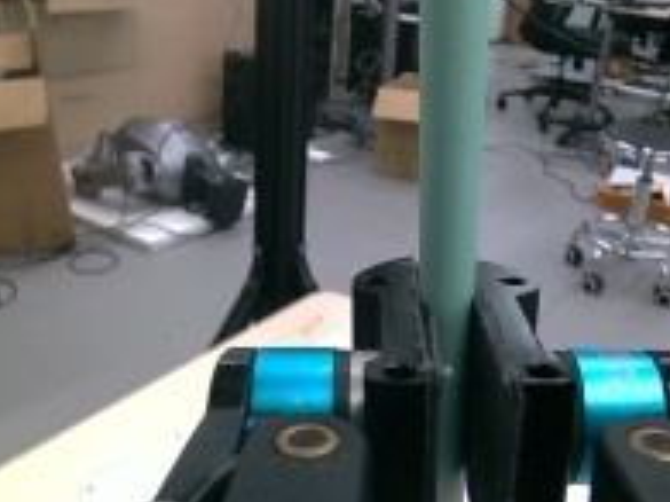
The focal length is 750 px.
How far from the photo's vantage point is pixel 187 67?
10.369 ft

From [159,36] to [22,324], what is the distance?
1.513 metres

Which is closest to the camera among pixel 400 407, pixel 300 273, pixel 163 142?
pixel 400 407

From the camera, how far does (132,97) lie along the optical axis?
2.973m

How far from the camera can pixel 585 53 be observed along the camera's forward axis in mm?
3733

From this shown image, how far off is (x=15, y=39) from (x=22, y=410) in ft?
4.369

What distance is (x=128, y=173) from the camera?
2.529m

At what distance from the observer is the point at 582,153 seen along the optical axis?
3560 millimetres

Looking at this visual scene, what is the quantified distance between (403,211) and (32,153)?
1.258 m

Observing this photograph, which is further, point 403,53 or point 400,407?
point 403,53

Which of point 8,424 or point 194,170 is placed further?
point 194,170

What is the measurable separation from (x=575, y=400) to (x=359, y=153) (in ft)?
10.791

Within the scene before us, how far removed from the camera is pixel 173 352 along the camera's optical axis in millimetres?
1825

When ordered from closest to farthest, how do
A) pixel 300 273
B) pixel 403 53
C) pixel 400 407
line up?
pixel 400 407 < pixel 300 273 < pixel 403 53

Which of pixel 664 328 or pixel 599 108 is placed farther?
pixel 599 108

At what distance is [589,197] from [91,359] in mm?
2040

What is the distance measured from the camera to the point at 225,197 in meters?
2.456

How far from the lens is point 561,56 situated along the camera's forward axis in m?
3.966

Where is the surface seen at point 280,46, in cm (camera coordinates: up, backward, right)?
(37.0, -137.9, -9.8)

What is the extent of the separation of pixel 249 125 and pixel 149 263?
3.483 ft

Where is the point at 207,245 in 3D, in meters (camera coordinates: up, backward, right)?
(0.014, -2.396, -0.401)

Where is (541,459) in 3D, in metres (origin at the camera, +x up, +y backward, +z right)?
(-0.022, -0.077, 0.022)

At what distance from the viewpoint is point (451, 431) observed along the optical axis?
95 mm
